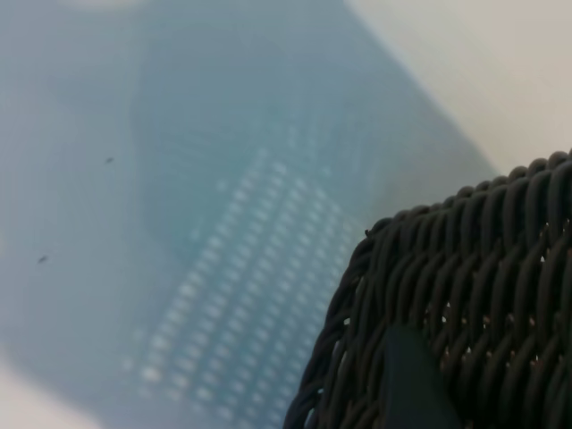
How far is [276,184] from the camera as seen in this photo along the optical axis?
0.172 m

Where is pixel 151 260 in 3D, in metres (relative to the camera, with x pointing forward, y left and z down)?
(0.149, 0.045, 0.019)

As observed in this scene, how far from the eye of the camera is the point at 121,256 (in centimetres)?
14.4

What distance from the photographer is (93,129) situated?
0.452ft

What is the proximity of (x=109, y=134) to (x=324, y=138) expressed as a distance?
0.267ft

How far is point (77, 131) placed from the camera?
0.445ft

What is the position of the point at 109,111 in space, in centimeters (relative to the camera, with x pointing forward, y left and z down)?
(14.0, 5.5, -2.8)

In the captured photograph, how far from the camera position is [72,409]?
5.47 inches

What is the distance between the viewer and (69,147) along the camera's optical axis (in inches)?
5.30

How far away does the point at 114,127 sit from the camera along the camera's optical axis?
0.463ft

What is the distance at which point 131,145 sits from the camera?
0.144 metres

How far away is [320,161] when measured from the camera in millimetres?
184

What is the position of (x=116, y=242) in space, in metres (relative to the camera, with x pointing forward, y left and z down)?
(0.143, 0.054, 0.012)
